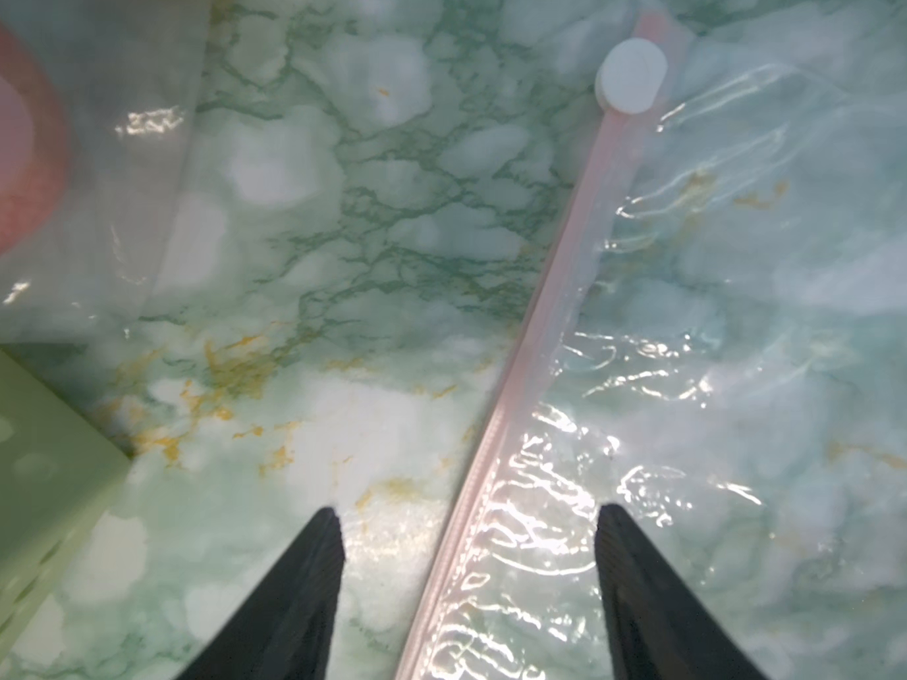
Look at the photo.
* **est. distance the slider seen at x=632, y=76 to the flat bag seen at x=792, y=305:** 7cm
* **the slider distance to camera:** 11cm
